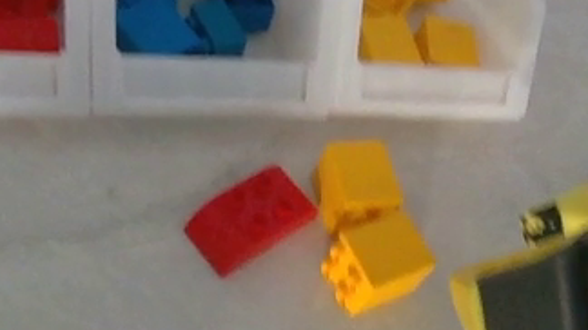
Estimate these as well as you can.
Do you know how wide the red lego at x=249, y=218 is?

3.4 centimeters

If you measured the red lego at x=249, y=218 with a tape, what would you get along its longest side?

5.7 centimeters

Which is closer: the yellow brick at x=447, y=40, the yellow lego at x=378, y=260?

the yellow lego

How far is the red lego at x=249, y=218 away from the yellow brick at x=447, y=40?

17.4 centimeters

